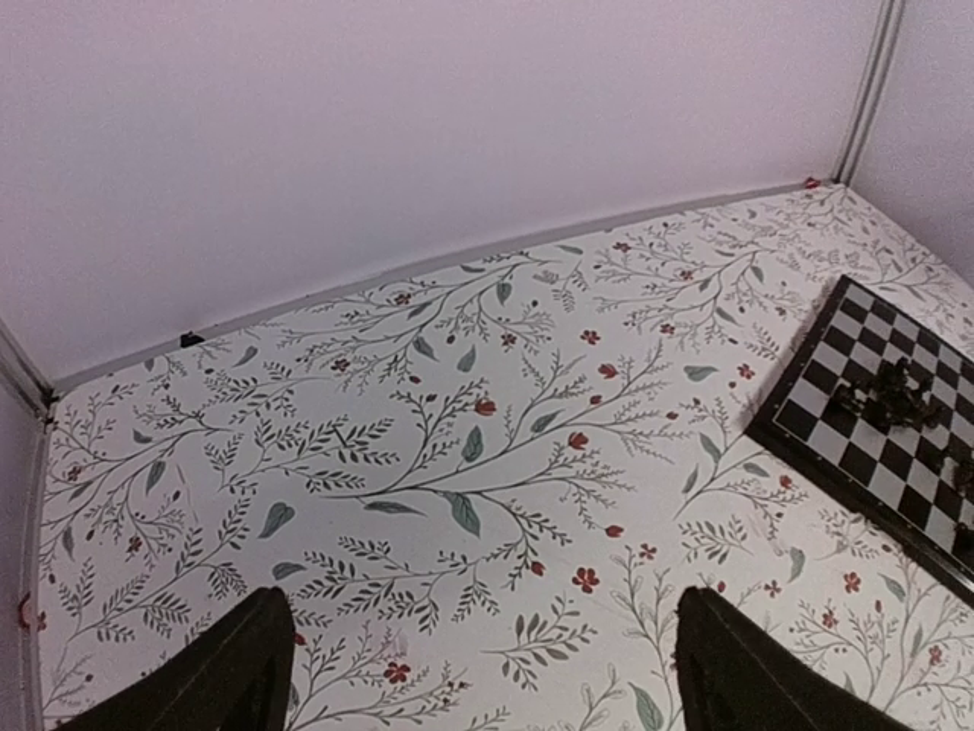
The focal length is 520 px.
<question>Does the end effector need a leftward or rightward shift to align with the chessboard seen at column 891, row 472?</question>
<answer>Right.</answer>
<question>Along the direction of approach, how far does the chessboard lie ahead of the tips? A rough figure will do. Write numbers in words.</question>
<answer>Nineteen centimetres.</answer>
